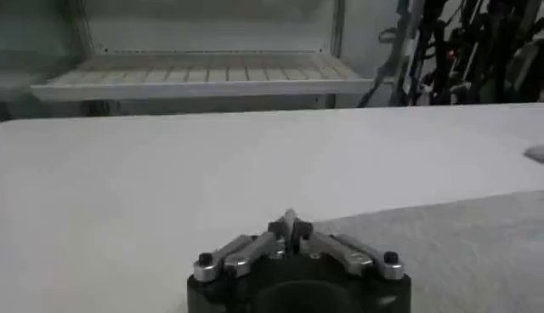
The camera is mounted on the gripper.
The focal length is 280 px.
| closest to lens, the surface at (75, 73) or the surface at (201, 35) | The surface at (75, 73) |
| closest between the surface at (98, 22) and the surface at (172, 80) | The surface at (172, 80) |
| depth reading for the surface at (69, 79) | 72.9cm |
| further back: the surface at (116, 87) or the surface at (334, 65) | The surface at (334, 65) |
